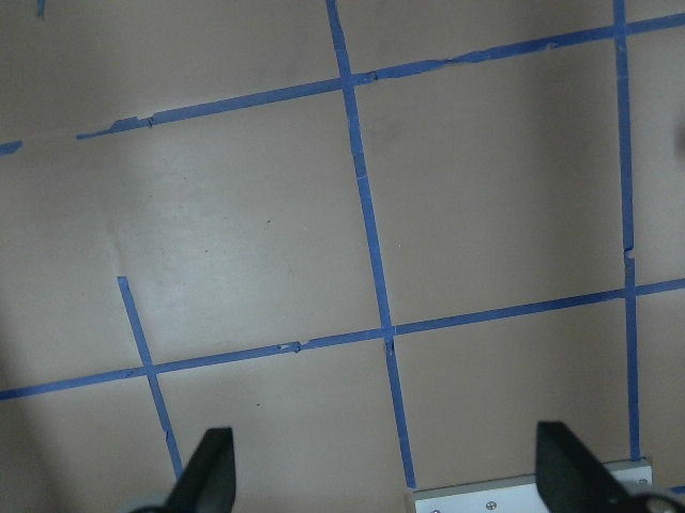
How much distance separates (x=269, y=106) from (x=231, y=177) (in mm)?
74

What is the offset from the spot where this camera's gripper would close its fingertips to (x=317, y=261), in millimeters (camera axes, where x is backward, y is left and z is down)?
(-321, 38, -53)

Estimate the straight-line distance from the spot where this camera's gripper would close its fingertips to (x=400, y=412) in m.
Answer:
0.379

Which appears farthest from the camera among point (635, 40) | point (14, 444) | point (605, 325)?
point (14, 444)

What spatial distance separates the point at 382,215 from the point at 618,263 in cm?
23.1

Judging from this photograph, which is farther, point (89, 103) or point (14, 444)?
point (14, 444)

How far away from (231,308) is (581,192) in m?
0.351

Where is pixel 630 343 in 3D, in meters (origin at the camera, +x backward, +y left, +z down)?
(-0.498, -0.287, 0.087)

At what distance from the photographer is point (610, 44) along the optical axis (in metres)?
0.428

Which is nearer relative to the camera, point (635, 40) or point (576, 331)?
point (635, 40)

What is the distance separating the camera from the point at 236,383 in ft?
1.691

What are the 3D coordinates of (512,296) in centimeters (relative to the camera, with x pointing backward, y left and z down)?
(-48.7, -16.4, 3.9)

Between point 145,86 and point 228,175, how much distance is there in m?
0.106

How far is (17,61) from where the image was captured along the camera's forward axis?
0.439m

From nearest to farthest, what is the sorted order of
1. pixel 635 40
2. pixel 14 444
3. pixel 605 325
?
1. pixel 635 40
2. pixel 605 325
3. pixel 14 444

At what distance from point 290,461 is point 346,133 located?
35.0 centimetres

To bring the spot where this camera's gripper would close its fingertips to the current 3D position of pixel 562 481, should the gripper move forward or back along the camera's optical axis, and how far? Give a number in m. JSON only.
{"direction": "back", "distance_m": 0.033}

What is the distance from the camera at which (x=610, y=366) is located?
0.505 meters

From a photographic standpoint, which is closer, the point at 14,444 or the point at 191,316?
the point at 191,316

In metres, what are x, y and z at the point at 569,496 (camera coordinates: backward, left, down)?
(-0.123, -0.056, 0.060)

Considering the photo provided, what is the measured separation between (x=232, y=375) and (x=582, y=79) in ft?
1.425

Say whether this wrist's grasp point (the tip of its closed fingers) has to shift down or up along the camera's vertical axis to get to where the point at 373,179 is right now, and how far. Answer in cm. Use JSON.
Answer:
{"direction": "up", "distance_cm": 13.0}

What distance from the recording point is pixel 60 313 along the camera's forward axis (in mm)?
499

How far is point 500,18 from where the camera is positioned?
1.392ft

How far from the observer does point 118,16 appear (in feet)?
1.406

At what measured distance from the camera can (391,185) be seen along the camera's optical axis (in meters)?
0.462

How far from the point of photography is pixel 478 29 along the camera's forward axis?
1.401ft
